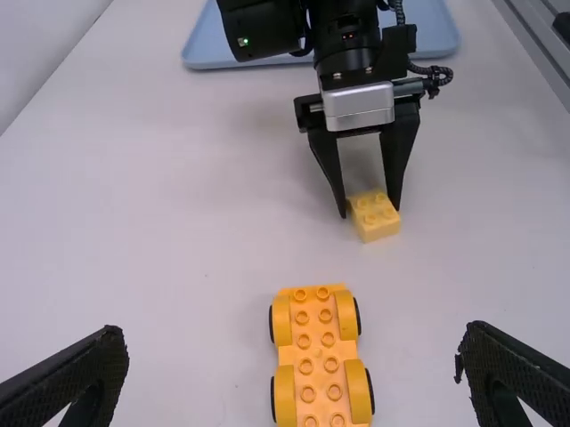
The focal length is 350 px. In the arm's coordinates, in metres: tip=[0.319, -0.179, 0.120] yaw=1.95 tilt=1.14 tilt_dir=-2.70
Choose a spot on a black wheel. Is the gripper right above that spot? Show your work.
Black wheel: at (372, 404)
Spot straight below the gripper: (329, 420)
Error right in the picture: about 0.026 m
Error up in the picture: about 0.010 m
Picture right, in the arm's axes = (cos(yaw), sin(yaw)) = (cos(1.95), sin(1.95)) = (-0.370, 0.929)
Picture up, in the arm's axes = (-sin(yaw), cos(yaw)) = (-0.929, -0.370)
Move = error right * picture right + error up * picture up = 0.026 * (-0.370, 0.929) + 0.010 * (-0.929, -0.370) = (-0.019, 0.020) m
Goal = tip + move = (0.319, -0.179) + (-0.019, 0.020) = (0.300, -0.159) m
Length of the move = sqrt((-0.019)^2 + 0.020^2) = 0.028 m
Lined up (within 0.02 m)? 0.028 >= 0.02, so no
